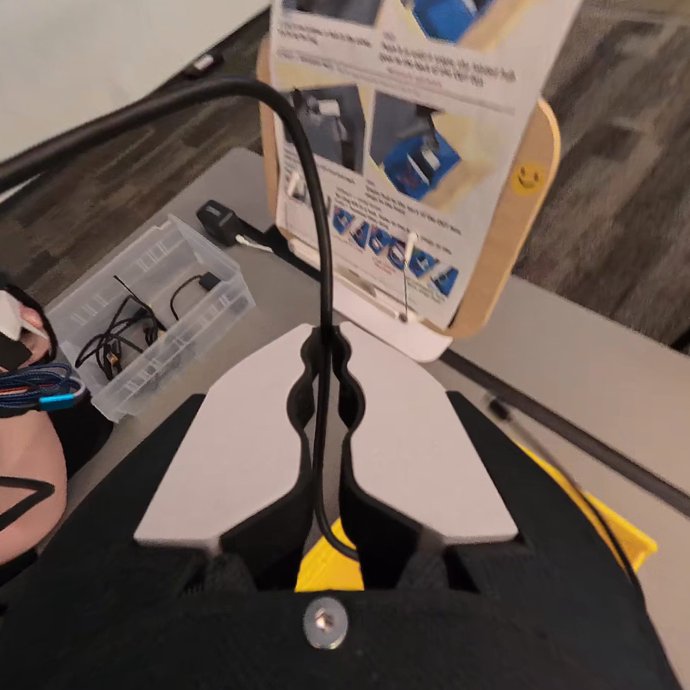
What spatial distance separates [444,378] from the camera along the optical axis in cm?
54.3

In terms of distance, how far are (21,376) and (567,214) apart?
1.721 meters

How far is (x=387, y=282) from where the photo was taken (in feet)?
1.457

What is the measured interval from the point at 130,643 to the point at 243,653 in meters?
0.014

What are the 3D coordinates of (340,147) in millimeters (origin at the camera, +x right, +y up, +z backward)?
(-6, 203, -405)

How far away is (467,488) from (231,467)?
4.5cm

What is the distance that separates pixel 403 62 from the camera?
1.048ft

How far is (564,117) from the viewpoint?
1784mm

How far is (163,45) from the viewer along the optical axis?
2543mm

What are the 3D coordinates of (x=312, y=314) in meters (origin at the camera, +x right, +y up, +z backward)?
(-0.056, 0.052, -0.639)

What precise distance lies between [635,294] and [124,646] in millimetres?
1603

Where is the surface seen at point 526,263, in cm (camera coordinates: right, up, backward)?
(65.4, 29.7, -145.0)

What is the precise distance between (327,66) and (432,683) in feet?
1.452

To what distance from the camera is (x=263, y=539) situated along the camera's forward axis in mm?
68

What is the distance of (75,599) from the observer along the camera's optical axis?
54 millimetres

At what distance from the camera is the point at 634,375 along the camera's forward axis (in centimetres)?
49.9

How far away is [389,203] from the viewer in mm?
397

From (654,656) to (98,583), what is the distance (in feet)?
0.252
